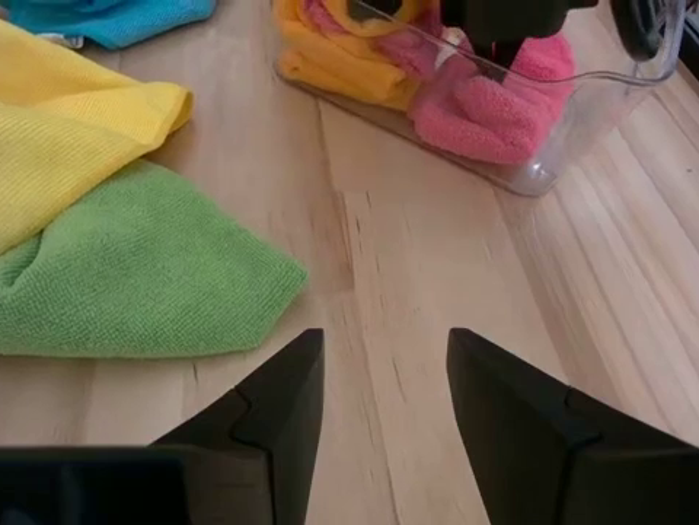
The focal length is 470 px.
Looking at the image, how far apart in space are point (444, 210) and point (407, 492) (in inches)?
6.83

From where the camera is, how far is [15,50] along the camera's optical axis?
0.848 ft

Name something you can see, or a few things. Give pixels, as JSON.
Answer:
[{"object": "clear tub", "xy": [602, 89]}]

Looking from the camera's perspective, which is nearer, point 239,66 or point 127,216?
point 127,216

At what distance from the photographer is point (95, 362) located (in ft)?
0.72

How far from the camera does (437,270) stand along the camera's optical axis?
0.937 ft

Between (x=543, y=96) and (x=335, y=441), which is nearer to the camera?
(x=335, y=441)

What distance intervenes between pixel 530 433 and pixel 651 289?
293 mm

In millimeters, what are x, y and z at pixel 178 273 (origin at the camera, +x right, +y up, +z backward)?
(-81, -5, -222)

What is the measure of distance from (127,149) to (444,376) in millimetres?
206

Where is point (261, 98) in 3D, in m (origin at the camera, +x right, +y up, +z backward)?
(-0.063, 0.118, -0.340)

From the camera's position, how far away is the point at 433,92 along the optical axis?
12.10 inches

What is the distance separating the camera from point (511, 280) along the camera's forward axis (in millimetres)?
291

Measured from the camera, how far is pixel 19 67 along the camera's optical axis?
261 mm

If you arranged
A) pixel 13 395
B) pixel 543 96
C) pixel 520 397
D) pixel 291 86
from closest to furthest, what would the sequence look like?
pixel 520 397 < pixel 13 395 < pixel 543 96 < pixel 291 86

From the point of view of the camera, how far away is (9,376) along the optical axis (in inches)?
8.31

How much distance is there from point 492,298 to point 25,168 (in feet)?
0.82

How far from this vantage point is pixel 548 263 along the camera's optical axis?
30.4 centimetres
